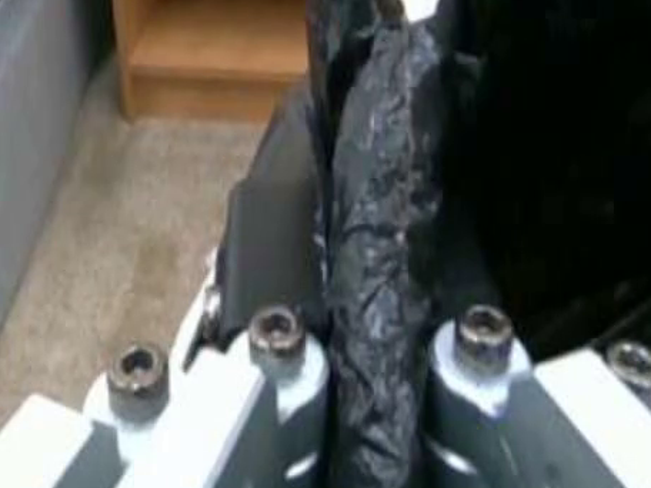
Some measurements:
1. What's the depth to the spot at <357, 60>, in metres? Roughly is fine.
0.11 m
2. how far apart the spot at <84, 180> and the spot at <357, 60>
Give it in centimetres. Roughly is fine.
83 cm
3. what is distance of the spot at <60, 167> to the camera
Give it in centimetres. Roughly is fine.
87 cm
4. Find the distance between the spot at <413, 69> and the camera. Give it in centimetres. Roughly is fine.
11 cm
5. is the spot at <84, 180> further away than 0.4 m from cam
Yes
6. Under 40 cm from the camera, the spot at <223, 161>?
No
